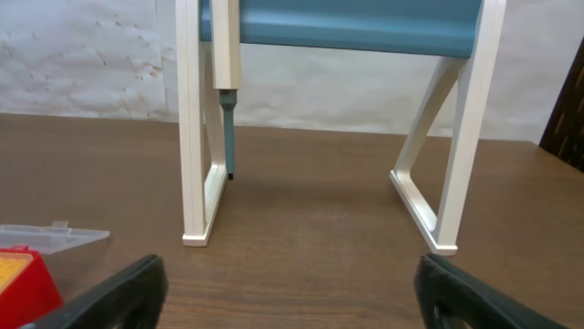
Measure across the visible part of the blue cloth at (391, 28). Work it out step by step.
True size ≈ 21.2 cm
Edges: (241, 28), (474, 28)
Size in pixels = 474 − 241 = 233 px
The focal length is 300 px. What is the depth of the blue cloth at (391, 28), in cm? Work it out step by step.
Distance from the camera = focal length × true size / size in pixels = 300 × 21.2 / 233 = 27.3 cm
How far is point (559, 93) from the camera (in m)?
0.62
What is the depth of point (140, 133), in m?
0.56
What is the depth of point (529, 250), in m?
0.36
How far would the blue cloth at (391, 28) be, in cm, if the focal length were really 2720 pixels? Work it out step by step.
Distance from the camera = focal length × true size / size in pixels = 2720 × 21.2 / 233 = 247.5 cm
